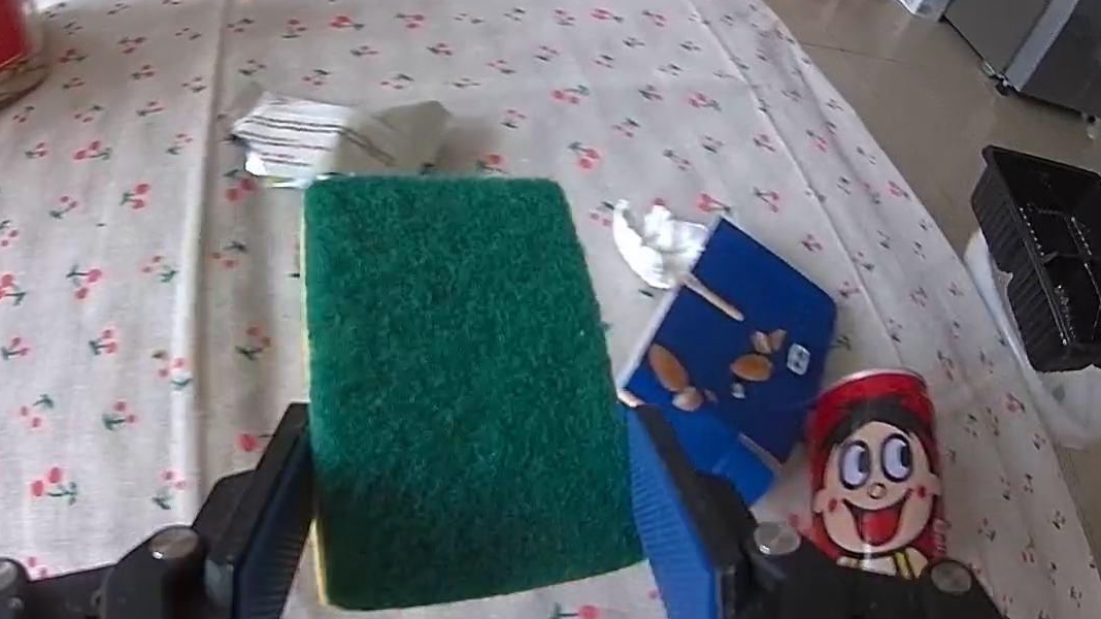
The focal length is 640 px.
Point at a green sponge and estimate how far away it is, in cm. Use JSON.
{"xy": [466, 432], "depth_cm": 10.5}
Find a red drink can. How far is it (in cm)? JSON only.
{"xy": [872, 451], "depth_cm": 17.4}
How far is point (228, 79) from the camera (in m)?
0.286
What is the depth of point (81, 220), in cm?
22.9
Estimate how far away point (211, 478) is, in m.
0.181
